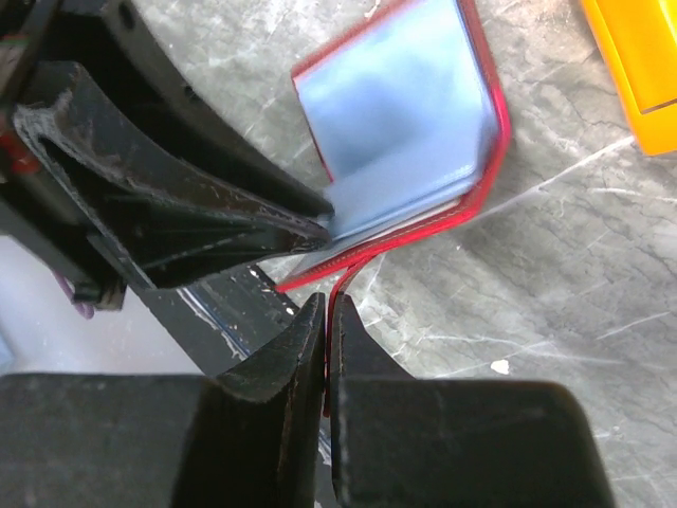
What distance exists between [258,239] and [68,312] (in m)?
0.38

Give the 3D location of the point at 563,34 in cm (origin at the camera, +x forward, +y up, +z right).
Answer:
(17.5, 9.2, 9.2)

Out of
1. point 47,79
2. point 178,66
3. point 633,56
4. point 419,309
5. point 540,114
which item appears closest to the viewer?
point 47,79

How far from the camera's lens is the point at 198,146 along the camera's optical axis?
0.16 m

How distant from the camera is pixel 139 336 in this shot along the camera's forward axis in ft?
1.26

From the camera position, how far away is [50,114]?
96mm

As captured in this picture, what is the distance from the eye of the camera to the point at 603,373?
0.654 feet

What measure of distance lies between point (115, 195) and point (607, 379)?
22.5 centimetres

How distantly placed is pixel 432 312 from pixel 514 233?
0.06m

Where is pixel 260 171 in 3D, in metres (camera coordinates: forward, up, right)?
(0.171, 0.033, -0.035)

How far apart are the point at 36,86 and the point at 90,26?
29 mm

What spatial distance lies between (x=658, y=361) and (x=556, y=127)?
116 mm

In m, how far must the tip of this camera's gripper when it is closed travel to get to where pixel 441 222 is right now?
0.05

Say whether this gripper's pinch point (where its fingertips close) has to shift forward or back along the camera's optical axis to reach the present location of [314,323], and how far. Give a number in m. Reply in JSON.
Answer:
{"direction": "back", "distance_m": 0.038}

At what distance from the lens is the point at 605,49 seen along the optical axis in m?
0.14

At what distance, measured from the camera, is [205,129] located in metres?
0.15

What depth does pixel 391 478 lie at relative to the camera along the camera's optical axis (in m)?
0.03

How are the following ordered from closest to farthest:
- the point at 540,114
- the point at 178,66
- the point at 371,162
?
the point at 540,114
the point at 371,162
the point at 178,66

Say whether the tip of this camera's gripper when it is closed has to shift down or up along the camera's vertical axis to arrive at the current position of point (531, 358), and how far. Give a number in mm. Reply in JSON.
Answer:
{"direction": "down", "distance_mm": 37}

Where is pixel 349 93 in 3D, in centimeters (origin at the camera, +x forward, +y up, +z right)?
(21.8, 8.3, 0.2)

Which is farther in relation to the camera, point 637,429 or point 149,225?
point 637,429

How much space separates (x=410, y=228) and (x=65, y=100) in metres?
0.11

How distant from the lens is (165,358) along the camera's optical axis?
1.222 feet

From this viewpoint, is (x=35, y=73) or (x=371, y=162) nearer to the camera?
(x=35, y=73)

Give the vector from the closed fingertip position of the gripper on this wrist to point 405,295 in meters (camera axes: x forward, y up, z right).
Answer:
(0.093, -0.007, 0.040)

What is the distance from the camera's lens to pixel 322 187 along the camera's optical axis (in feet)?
0.83

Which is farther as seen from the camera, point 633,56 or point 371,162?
point 371,162
